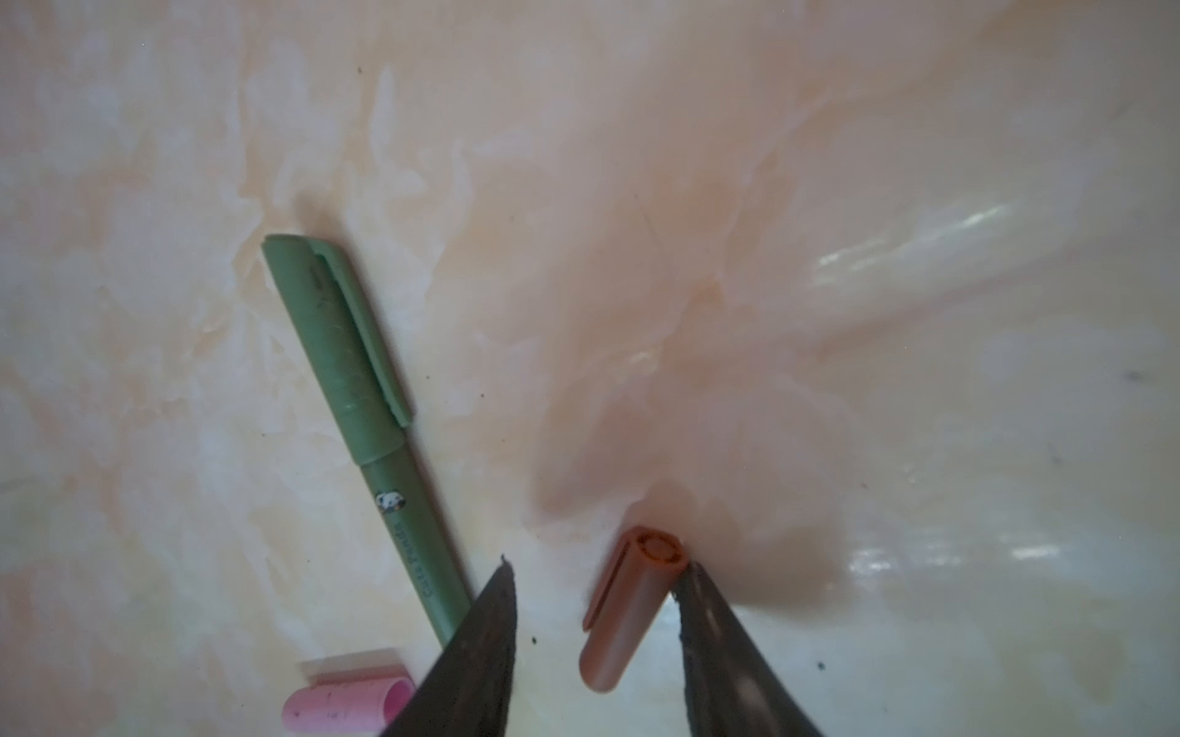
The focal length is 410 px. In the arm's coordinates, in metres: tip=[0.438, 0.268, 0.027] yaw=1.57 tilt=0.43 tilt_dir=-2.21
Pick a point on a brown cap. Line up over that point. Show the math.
Brown cap: at (649, 559)
Going straight down, the gripper lands at: (604, 559)
Gap right in the image ≈ 0.013 m
Gap up in the image ≈ 0.008 m
Image right, in the arm's axes = (cos(yaw), sin(yaw)) = (cos(1.57), sin(1.57)) = (0.001, 1.000)
Image up, in the arm's axes = (-sin(yaw), cos(yaw)) = (-1.000, 0.001)
Move = gap right * image right + gap up * image up = 0.013 * (0.001, 1.000) + 0.008 * (-1.000, 0.001) = (-0.008, 0.013) m
New position = tip + move = (0.438, 0.268) + (-0.008, 0.013) = (0.430, 0.281) m
Length of the move = sqrt((-0.008)^2 + 0.013^2) = 0.015 m
Lined up before moving (within 0.02 m)? 0.015 < 0.02, so yes
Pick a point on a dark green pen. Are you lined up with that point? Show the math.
Dark green pen: at (313, 272)
Going straight down, the gripper lands at: (604, 559)
Gap right in the image ≈ -0.072 m
Gap up in the image ≈ 0.066 m
Image right, in the arm's axes = (cos(yaw), sin(yaw)) = (cos(1.57), sin(1.57)) = (0.001, 1.000)
Image up, in the arm's axes = (-sin(yaw), cos(yaw)) = (-1.000, 0.001)
Move = gap right * image right + gap up * image up = -0.072 * (0.001, 1.000) + 0.066 * (-1.000, 0.001) = (-0.066, -0.072) m
New position = tip + move = (0.438, 0.268) + (-0.066, -0.072) = (0.372, 0.196) m
Length of the move = sqrt((-0.066)^2 + (-0.072)^2) = 0.098 m
Lined up (within 0.02 m)? 0.098 >= 0.02, so no
